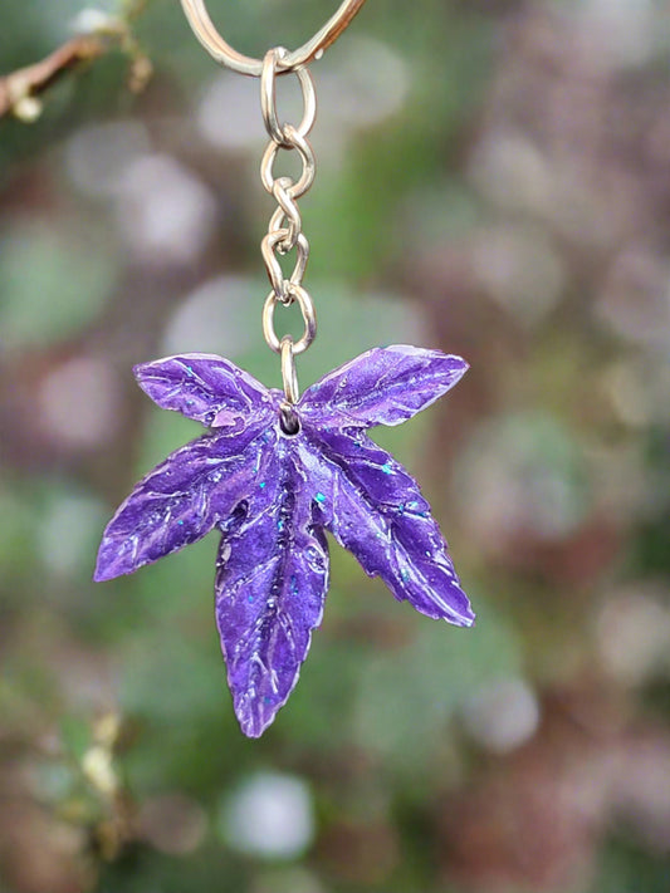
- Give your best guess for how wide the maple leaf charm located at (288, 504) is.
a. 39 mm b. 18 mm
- a. 39 mm
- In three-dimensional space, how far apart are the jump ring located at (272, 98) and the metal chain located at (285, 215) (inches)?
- 0.4 in
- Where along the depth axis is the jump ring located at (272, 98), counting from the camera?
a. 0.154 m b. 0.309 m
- a. 0.154 m
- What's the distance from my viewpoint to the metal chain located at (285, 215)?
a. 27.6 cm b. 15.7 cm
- b. 15.7 cm
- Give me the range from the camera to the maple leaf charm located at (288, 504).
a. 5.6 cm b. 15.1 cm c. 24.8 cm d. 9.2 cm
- b. 15.1 cm
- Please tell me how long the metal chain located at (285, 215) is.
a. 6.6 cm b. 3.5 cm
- b. 3.5 cm
